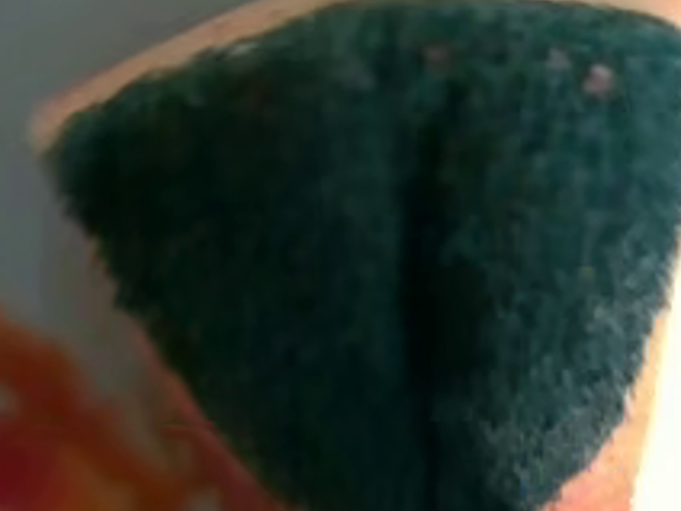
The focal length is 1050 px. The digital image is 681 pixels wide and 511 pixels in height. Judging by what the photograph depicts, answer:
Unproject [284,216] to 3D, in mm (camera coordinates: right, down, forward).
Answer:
(-4, -3, 81)

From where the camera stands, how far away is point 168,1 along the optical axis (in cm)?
11.3

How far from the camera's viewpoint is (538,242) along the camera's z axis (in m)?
0.079

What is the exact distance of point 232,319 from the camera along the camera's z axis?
0.270 ft

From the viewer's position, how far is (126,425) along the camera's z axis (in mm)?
108

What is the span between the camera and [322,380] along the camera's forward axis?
8.1cm

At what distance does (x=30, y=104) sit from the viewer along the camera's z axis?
10.9 centimetres

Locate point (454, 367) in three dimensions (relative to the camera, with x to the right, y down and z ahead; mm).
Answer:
(9, 8, 80)

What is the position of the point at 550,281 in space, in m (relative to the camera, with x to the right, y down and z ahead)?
(0.016, 0.002, 0.080)

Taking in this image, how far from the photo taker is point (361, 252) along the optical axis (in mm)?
80

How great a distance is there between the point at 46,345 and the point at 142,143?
0.032m

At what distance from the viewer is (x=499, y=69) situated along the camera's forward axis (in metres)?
0.079

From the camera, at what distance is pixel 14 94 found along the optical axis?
4.28 inches
